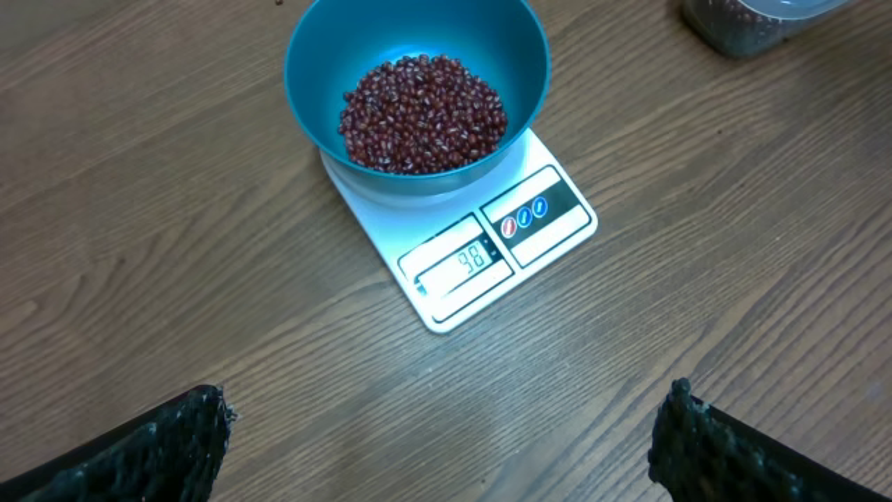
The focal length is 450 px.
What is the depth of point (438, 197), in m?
0.322
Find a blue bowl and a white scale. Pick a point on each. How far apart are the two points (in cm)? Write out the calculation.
Blue bowl: at (354, 34), depth ≈ 32.5 cm
White scale: at (466, 241), depth ≈ 33.3 cm
Gap across the image ≈ 17.0 cm
Depth gap = 33.3 - 32.5 = 0.8 cm
Distance = √(gap across the image² + depth gap²) = √(17.0² + 0.8²) = 17.0 cm
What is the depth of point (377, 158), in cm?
32.1
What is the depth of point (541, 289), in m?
0.341
